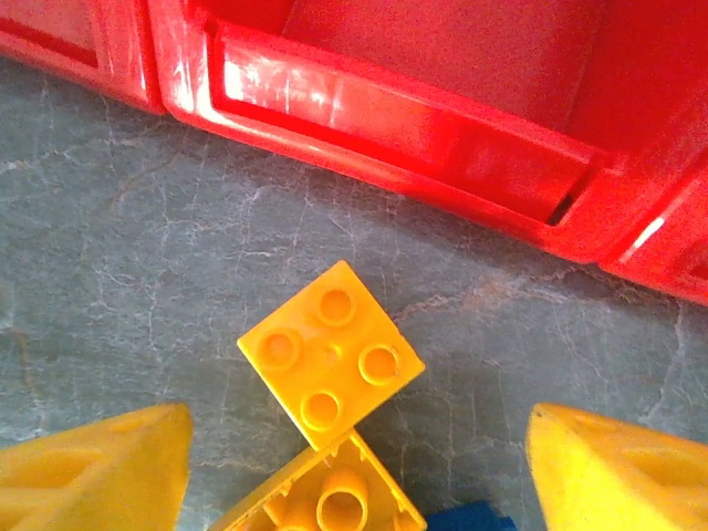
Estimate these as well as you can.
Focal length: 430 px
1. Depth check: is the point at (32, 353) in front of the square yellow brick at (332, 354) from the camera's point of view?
No
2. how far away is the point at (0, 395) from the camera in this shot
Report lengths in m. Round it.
Somewhere near 0.14 meters.
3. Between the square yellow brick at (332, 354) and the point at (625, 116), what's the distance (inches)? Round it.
Somewhere around 4 inches.
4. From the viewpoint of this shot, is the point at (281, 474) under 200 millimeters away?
Yes
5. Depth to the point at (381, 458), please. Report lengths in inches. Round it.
That's 5 inches.
